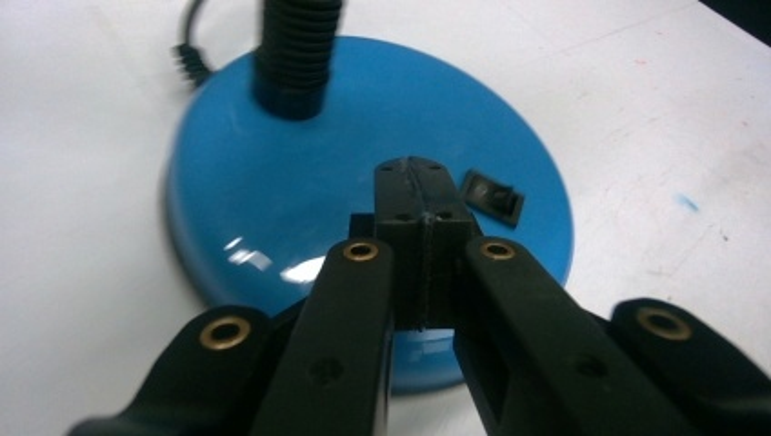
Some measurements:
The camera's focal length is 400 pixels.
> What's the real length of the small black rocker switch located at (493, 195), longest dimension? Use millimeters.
21 mm
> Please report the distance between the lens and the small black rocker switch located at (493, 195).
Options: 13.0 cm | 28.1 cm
13.0 cm
